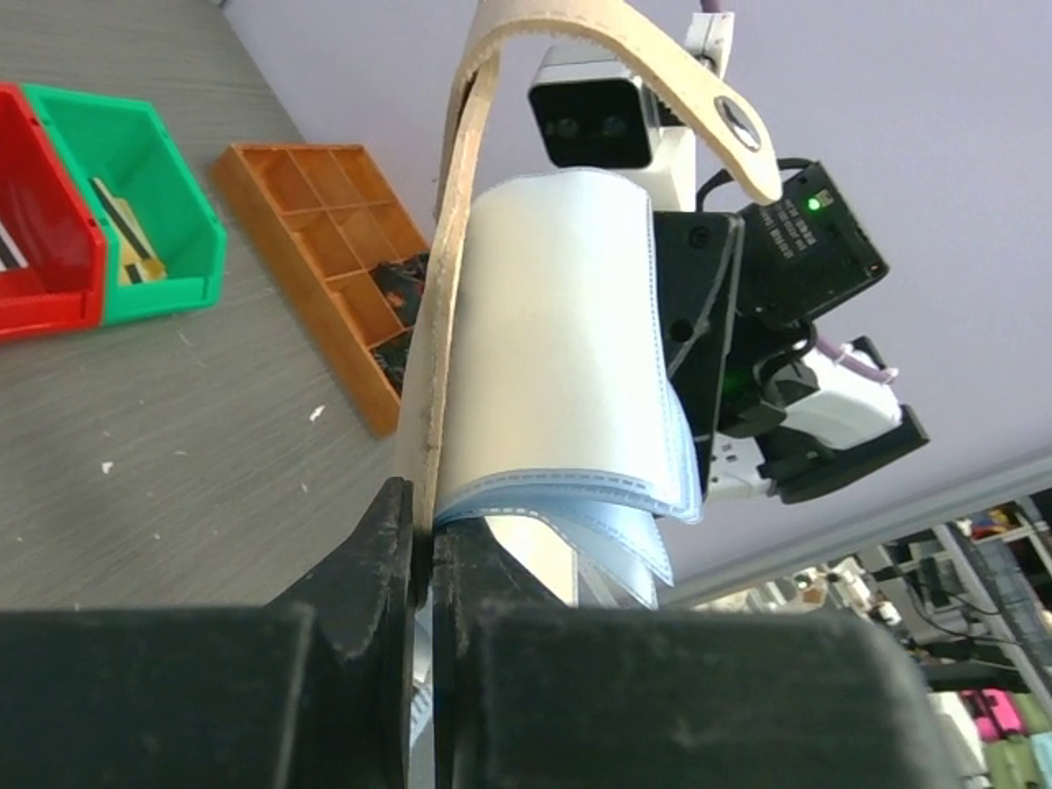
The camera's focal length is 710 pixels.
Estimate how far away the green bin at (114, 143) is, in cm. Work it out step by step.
Real span ≈ 18.7 cm
Edge pixels: (101, 95), (175, 311)
Apparent span = sqrt((175 - 101)^2 + (311 - 95)^2) = 228 px
Distance from the camera = focal length * real span / apparent span = 710 * 18.7 / 228 = 58.2 cm
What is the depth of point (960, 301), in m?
0.714
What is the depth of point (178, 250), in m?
0.633
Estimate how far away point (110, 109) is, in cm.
58.5
